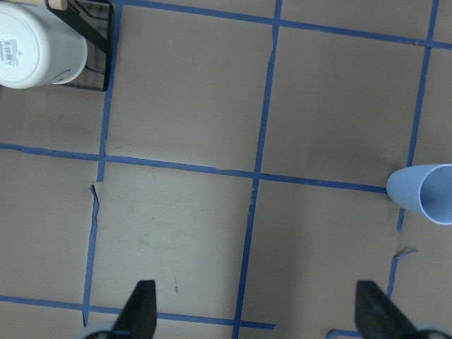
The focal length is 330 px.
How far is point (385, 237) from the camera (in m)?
0.523
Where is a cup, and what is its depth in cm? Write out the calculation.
Location: (429, 201)
Opposite edges: (419, 165), (419, 215)
Apparent size = 215 − 165 = 50 px
Actual size ≈ 6.6 cm
Depth = focal length × actual size ÷ apparent size = 330 × 6.6 ÷ 50 = 43.6 cm
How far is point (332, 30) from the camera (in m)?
0.504
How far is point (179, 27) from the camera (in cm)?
49.6
